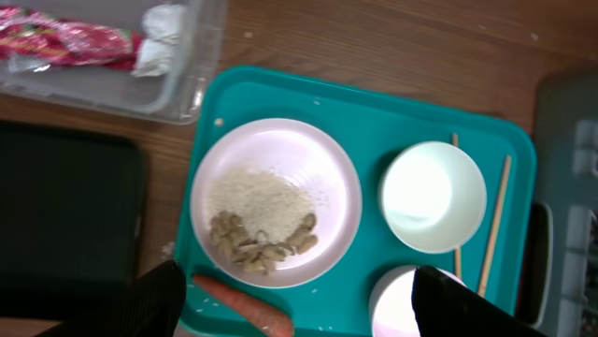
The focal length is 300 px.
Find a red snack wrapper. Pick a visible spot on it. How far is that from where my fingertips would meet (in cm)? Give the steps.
Where the fingertips would meet: at (297, 277), depth ≈ 9.5 cm
Red snack wrapper: at (67, 42), depth ≈ 29.8 cm
Forward = object depth − fingertip depth = 29.8 − 9.5 = 20.3 cm
Right of the fingertips ≈ -23.0 cm
Down from the fingertips ≈ -16.0 cm
Straight-line distance = √(forward² + right² + down²) = √(20.3² + (-23.0)² + (-16.0)²) = 34.6 cm
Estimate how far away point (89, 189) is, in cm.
32.8
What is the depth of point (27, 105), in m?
0.324
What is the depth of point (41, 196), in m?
0.322
